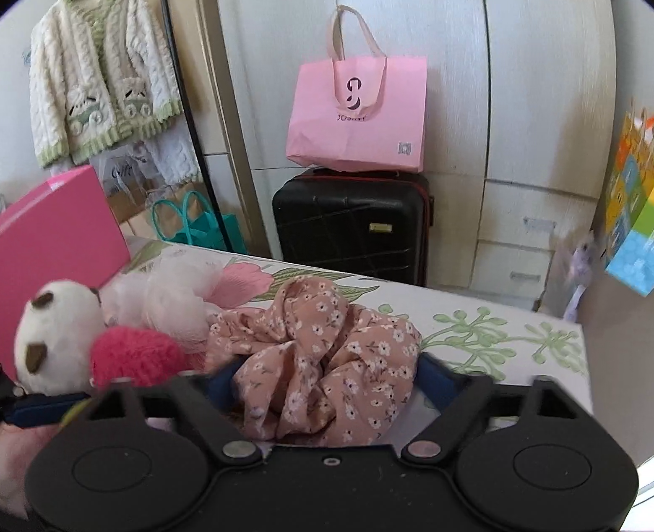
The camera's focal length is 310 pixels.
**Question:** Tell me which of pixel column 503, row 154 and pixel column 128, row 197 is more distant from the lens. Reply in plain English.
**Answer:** Farther: pixel column 128, row 197

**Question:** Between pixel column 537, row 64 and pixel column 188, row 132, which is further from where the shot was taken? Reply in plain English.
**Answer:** Pixel column 188, row 132 is more distant.

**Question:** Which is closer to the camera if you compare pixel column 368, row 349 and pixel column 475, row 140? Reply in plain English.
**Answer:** Pixel column 368, row 349 is nearer the lens.

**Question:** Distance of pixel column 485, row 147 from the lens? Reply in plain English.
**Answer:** Roughly 66.2 centimeters.

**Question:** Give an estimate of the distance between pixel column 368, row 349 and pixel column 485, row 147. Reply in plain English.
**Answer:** Straight line: 73.0 centimeters.

